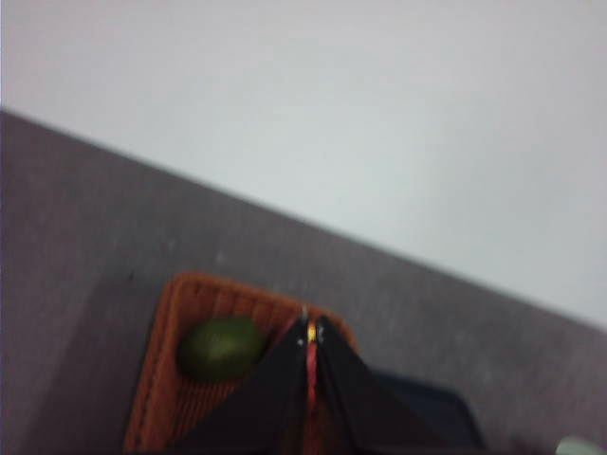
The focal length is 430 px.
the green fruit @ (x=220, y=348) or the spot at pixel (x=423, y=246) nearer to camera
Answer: I'd say the green fruit @ (x=220, y=348).
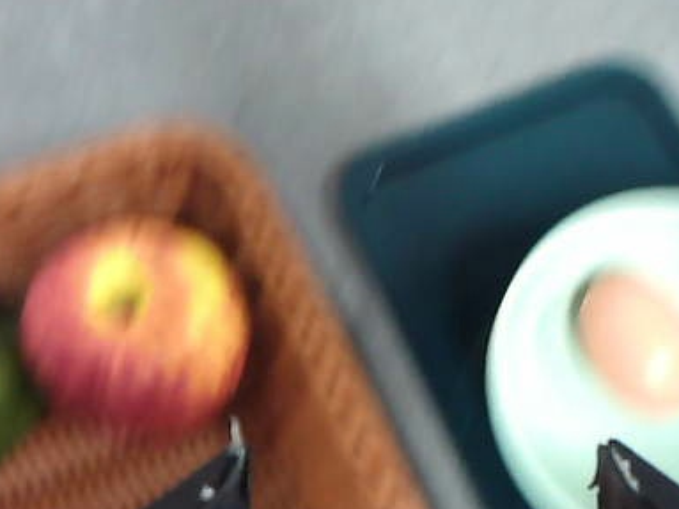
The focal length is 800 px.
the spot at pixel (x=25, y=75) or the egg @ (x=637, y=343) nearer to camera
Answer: I'd say the egg @ (x=637, y=343).
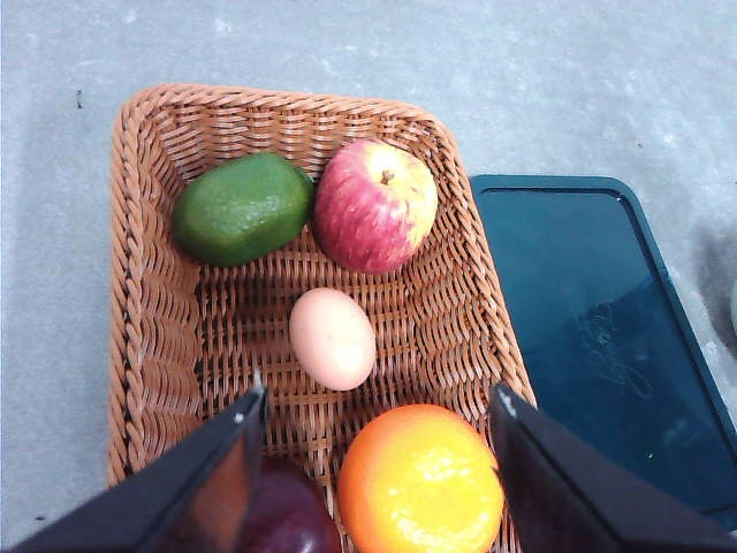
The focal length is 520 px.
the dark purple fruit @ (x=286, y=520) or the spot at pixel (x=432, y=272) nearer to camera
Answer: I'd say the dark purple fruit @ (x=286, y=520).
